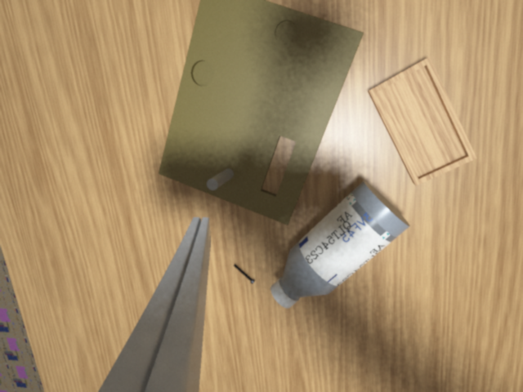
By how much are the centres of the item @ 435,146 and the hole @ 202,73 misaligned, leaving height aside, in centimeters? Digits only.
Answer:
21.5
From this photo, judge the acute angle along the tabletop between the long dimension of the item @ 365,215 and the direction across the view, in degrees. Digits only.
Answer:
48
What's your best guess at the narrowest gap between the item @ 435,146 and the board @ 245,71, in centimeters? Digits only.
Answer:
2.3
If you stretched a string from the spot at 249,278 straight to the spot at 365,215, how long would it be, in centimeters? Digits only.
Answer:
16.4
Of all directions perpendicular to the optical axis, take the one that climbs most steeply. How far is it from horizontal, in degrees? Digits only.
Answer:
19
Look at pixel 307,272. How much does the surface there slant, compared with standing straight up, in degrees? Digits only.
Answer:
72
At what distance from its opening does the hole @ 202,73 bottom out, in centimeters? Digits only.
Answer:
0.5
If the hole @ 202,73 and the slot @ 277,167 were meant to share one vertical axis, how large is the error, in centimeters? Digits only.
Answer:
12.0
